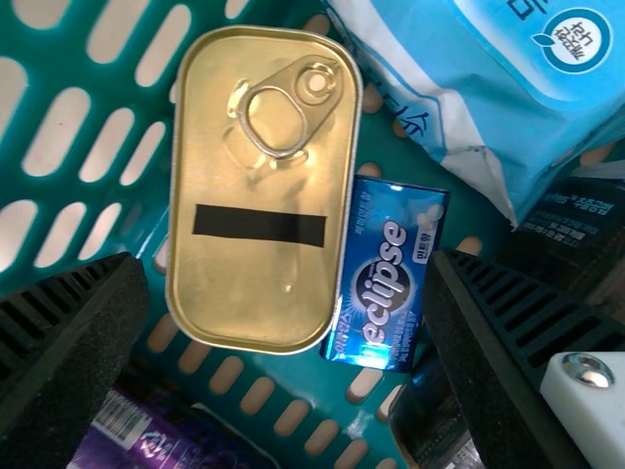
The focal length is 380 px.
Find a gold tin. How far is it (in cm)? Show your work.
Pixel: (268, 111)
Edges: (244, 348), (275, 29)
Size in the image = √((275 - 244)² + (348 - 29)²) = 321 px
Real size ≈ 10.0 cm
Distance from the camera = focal length · real size / size in the image = 380 · 10.0 / 321 = 11.8 cm
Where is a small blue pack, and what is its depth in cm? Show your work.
Pixel: (395, 219)
Edges: (366, 367), (402, 185)
Size in the image = √((402 - 366)² + (367 - 185)²) = 186 px
Real size ≈ 7.4 cm
Distance from the camera = focal length · real size / size in the image = 380 · 7.4 / 186 = 15.1 cm
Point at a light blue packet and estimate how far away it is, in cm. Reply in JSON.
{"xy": [506, 88], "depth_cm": 12.0}
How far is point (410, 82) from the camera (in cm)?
12.9
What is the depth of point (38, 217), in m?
0.11
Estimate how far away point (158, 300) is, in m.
0.18
